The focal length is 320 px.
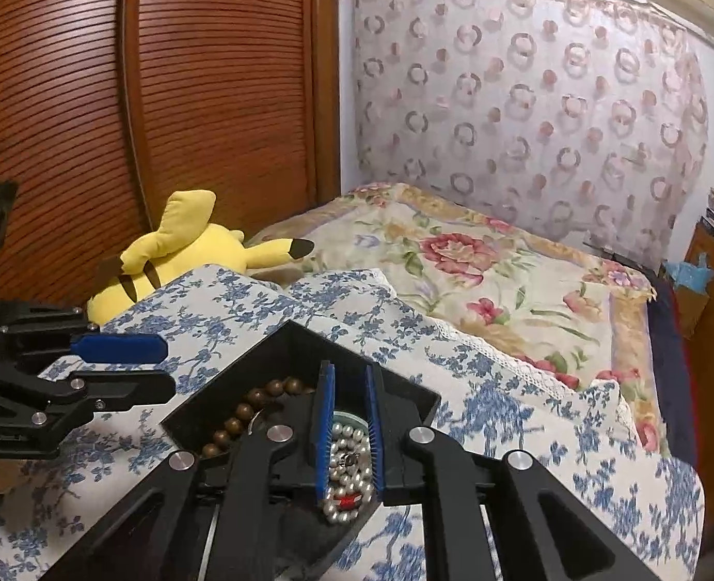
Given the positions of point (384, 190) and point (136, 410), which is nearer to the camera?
point (136, 410)

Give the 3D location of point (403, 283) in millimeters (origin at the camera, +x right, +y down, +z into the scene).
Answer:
(127, -20, 854)

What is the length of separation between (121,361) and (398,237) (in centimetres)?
100.0

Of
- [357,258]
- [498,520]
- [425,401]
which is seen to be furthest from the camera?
[357,258]

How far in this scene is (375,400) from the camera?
0.097 metres

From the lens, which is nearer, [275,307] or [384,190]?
[275,307]

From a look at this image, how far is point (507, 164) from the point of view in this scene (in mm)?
1641

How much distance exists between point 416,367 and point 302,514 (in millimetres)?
156

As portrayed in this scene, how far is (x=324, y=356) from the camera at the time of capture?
0.227m

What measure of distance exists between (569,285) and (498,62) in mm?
1366

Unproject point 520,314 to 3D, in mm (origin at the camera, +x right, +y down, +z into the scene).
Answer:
(431, 61, 759)

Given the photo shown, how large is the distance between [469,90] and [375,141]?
756 mm

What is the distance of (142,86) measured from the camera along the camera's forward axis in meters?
0.546

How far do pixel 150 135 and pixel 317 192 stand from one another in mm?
796

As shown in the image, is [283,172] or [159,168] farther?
[283,172]

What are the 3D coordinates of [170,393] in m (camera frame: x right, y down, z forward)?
(-0.088, 0.048, 0.126)

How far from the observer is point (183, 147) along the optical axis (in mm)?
739

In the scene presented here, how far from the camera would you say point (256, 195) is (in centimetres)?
105.9

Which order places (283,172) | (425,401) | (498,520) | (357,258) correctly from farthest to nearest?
(283,172), (357,258), (425,401), (498,520)

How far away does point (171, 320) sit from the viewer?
321 mm

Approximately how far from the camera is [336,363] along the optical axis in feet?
0.729

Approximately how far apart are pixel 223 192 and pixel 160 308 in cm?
70.7

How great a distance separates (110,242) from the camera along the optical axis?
0.673m
